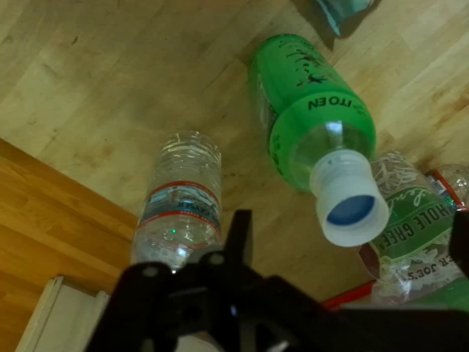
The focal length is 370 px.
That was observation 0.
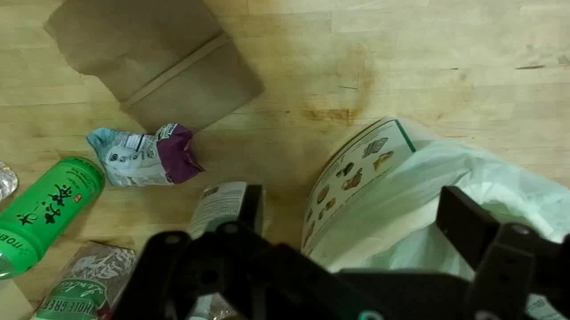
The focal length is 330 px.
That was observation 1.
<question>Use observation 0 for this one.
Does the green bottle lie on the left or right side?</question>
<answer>right</answer>
